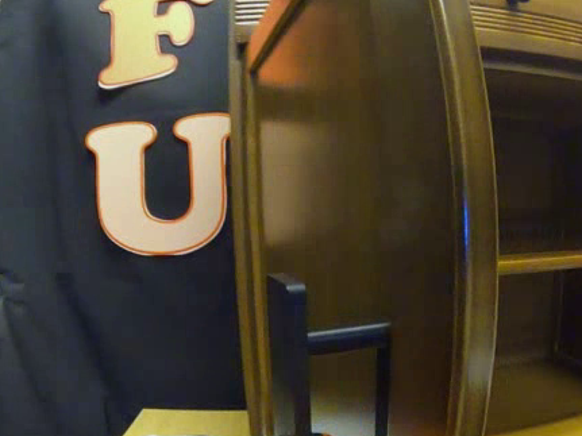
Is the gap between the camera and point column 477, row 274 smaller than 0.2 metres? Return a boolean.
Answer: True
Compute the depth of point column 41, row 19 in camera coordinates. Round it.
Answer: 0.89 metres.
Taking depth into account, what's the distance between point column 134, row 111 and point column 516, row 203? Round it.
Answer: Roughly 0.81 metres.
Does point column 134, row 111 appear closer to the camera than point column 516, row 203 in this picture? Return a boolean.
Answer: False
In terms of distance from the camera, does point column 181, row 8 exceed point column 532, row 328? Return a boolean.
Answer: True
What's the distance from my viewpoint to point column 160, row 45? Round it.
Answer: Looks like 0.88 metres.
